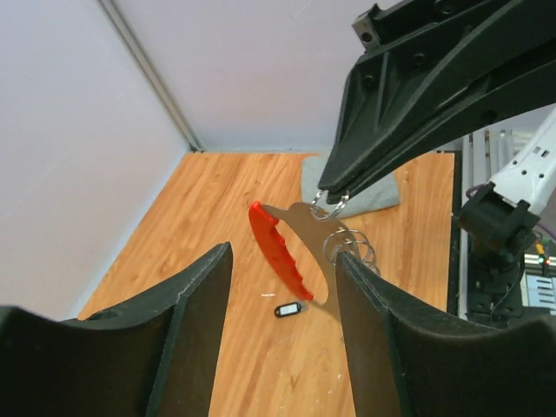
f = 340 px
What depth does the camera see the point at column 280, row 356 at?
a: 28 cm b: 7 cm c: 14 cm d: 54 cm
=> d
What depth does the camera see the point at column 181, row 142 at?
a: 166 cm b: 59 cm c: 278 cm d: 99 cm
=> d
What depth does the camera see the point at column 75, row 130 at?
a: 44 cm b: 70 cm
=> b
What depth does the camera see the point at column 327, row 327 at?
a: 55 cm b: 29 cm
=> a
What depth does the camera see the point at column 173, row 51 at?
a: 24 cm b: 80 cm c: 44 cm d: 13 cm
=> b
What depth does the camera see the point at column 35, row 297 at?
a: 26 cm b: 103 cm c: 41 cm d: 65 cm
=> d
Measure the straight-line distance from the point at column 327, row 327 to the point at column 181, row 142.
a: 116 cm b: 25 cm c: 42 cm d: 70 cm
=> d
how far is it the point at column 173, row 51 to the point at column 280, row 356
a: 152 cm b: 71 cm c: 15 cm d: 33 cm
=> b
